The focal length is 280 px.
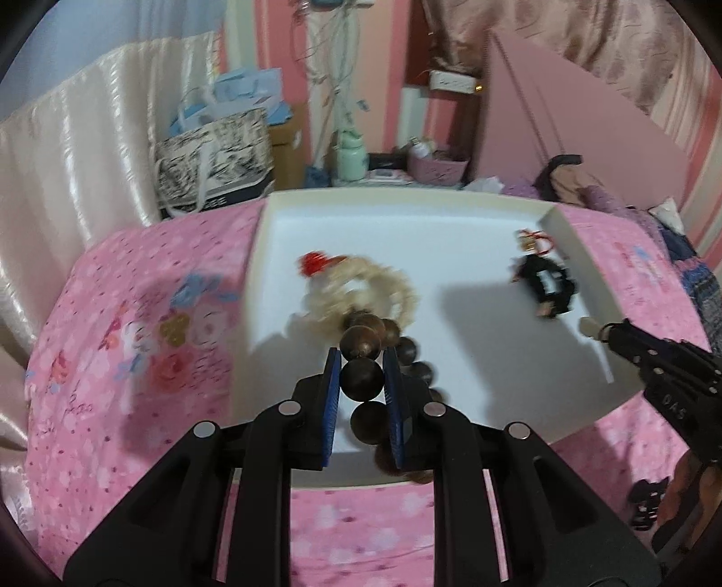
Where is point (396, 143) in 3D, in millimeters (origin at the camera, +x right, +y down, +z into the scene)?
(123, -502, 873)

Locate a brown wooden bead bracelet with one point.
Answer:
(363, 380)

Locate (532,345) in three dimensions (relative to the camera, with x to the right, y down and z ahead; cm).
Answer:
(14.4, 4.8, 19.9)

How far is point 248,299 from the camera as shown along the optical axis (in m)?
0.181

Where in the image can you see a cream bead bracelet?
(361, 289)

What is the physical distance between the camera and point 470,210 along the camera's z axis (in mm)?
280

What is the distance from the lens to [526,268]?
23.3cm

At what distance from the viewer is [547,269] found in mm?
233

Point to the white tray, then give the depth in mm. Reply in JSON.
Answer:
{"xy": [451, 212], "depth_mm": 281}

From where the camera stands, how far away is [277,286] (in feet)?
0.731

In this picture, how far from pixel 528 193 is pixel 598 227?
0.580 meters

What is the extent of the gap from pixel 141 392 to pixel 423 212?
301 mm

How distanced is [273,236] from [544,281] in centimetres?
26.0

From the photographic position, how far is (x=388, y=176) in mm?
876

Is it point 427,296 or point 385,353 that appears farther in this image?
point 427,296

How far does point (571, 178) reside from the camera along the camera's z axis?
74.7cm

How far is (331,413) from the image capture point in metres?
0.081

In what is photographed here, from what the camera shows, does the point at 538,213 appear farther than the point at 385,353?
Yes

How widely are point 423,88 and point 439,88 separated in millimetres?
60

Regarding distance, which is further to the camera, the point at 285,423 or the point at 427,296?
the point at 427,296
